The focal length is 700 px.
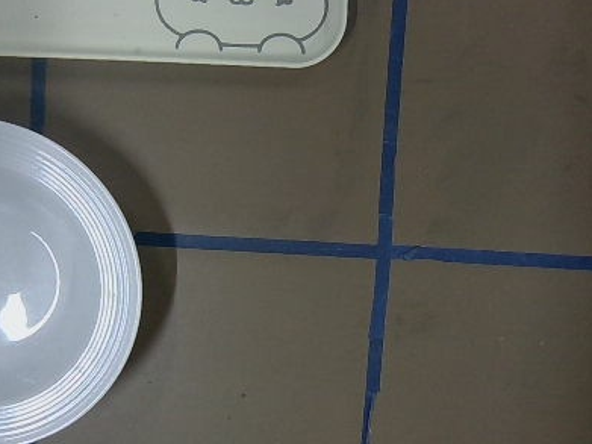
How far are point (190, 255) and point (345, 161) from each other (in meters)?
0.128

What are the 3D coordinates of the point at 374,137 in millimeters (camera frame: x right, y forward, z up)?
(55, 488, 59)

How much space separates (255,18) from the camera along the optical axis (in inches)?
18.82

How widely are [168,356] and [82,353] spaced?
0.059 m

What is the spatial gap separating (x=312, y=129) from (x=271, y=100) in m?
0.034

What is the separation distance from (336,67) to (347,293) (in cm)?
15.8

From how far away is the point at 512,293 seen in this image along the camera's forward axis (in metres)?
0.499

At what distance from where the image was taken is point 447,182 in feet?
1.610

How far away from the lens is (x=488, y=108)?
1.591 ft

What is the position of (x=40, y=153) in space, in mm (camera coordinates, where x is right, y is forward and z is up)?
(-166, 460, 44)

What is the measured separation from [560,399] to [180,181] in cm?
31.5

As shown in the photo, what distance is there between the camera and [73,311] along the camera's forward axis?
0.491 m

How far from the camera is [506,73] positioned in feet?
1.582

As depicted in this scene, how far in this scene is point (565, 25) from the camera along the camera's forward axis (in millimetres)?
479

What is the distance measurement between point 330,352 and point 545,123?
0.722 ft

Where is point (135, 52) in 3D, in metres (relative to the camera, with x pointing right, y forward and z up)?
(-0.109, 0.481, 0.115)

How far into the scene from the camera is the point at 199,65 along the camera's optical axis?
19.02 inches

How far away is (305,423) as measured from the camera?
51.0 cm
